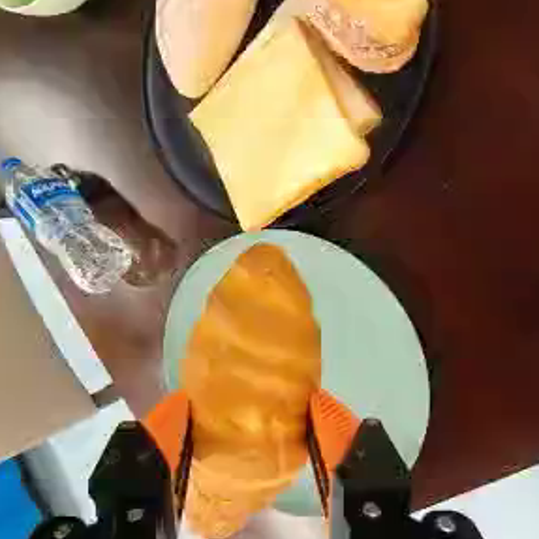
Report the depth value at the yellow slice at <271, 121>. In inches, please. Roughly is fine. 13 in
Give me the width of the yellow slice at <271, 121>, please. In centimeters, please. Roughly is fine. 10 cm
